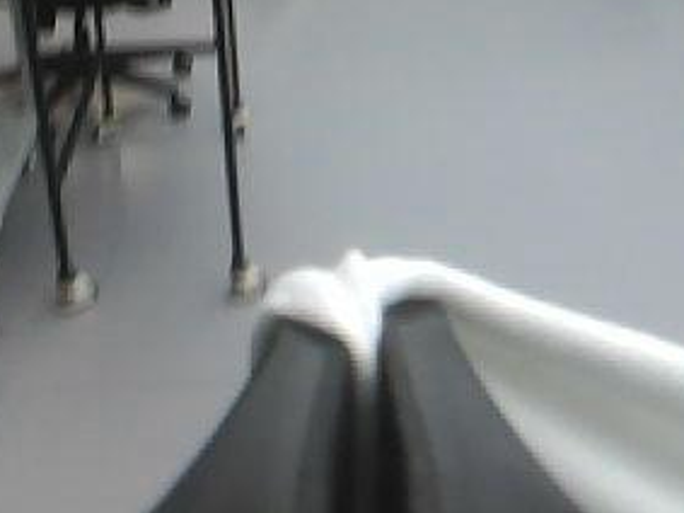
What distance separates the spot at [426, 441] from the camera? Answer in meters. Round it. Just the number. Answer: 0.09
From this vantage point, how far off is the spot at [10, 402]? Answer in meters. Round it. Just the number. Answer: 2.12
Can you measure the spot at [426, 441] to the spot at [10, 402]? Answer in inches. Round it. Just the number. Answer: 84
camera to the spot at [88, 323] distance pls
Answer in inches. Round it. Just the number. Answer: 92
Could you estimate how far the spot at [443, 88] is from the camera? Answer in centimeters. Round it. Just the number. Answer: 328
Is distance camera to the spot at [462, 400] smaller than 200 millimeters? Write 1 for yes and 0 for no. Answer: 1
